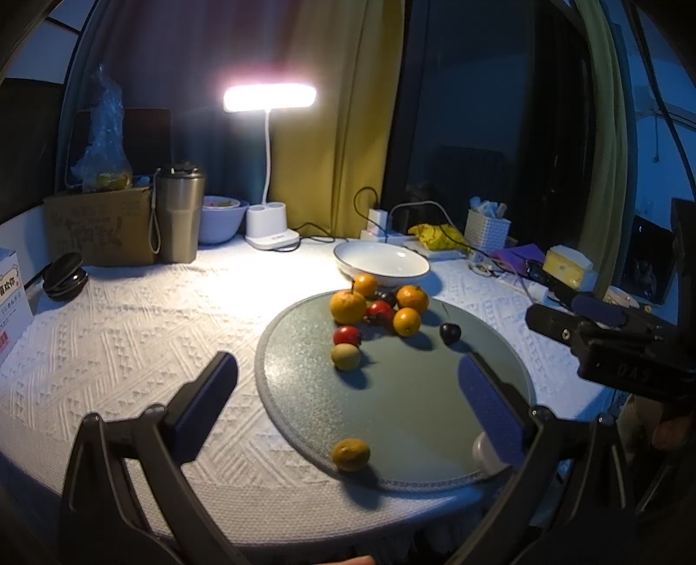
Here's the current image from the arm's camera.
How wide is the greenish fruit at pixel [345, 356], for grasping purposes in centimeters? 2.8
What's the 3D distance the dark plum at pixel [450, 333] to the greenish fruit at pixel [345, 356] in centimeters? 13.6
I'm wondering how far the round grey mat at pixel [404, 412] is from the empty white bowl at pixel [380, 260]. [centimeters] 35.6
